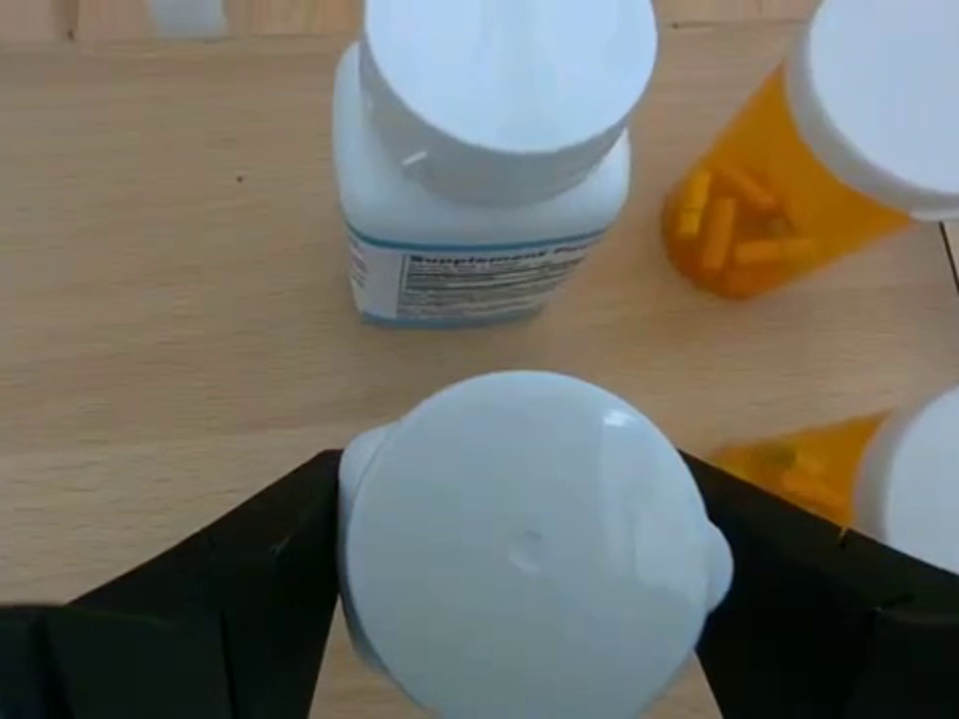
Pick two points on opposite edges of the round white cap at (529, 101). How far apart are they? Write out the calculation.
Actual size ≈ 3.4 cm
Opposite edges: (368, 101), (638, 101)
Size in pixels = 638 - 368 = 270 px
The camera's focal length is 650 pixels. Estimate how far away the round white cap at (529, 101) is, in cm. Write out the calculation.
Depth = focal length · actual size / size in pixels = 650 · 3.4 / 270 = 8.2 cm
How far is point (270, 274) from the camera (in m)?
0.156
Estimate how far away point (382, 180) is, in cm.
9.6
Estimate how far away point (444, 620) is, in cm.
6.5
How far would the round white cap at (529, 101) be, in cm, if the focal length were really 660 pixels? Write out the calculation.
Depth = focal length · actual size / size in pixels = 660 · 3.4 / 270 = 8.3 cm
